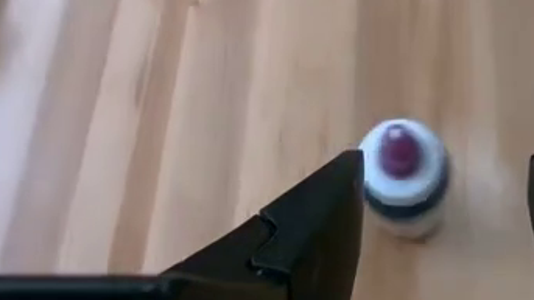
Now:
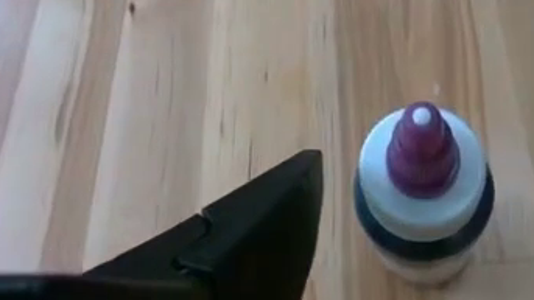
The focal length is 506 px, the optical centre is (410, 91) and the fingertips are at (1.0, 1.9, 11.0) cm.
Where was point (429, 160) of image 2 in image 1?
[404, 159]
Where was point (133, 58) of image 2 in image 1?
[194, 44]
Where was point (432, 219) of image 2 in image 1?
[407, 192]
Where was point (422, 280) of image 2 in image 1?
[402, 235]
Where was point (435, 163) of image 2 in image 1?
[411, 161]
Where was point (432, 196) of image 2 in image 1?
[406, 178]
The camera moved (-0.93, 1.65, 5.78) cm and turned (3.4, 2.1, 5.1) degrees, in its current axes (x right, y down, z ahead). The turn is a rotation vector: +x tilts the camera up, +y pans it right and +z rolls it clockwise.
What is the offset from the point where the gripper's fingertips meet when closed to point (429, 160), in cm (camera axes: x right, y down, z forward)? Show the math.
In image 1: (404, 159)
Lens distortion: small
Without the rotation = (404, 159) rotated by (-3.4, -2.1, -5.1) degrees = (393, 191)
Shift in x = 393 − 429 = -36 px
Pixels from centre = 393 − 410 = -17 px
Depth = (focal length × move right − pixels from centre × move ahead) / shift = (506 × (-0.93) − (-17) × 5.78) / (-36) = (-470.58 − (-98.26)) / (-36) = -372.32 / (-36) = 10.3 cm
Right of the camera = (x − centre x) × depth / focal length = (429 − 410) × 10.3 / 506 = 0.4 cm
Down from the camera = (y − centre y) × depth / focal length = (160 − 91) × 10.3 / 506 = 1.4 cm
Offset = (right, down, depth) − fingertips = (0.4, 1.4, 10.3) − (1.0, 1.9, 11.0) = (-0.6, -0.5, -0.7) cm
If I closed now, would that point be between the fingertips? yes
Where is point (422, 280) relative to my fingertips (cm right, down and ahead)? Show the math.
In image 1: (402, 235)
Lens distortion: small
Without the rotation = (402, 235) rotated by (-3.4, -2.1, -5.1) degrees = (398, 269)
Shift in x = 398 − 422 = -24 px
Pixels from centre = 398 − 410 = -12 px
Depth = (focal length × move right − pixels from centre × move ahead) / shift = (506 × (-0.93) − (-12) × 5.78) / (-24) = (-470.58 − (-69.36)) / (-24) = -401.22 / (-24) = 16.7 cm
Right of the camera = (x − centre x) × depth / focal length = (422 − 410) × 16.7 / 506 = 0.4 cm
Down from the camera = (y − centre y) × depth / focal length = (280 − 91) × 16.7 / 506 = 6.2 cm
Offset = (right, down, depth) − fingertips = (0.4, 6.2, 16.7) − (1.0, 1.9, 11.0) = (-0.6, 4.3, 5.7) cm
If I closed now, would that point be between the fingertips? no
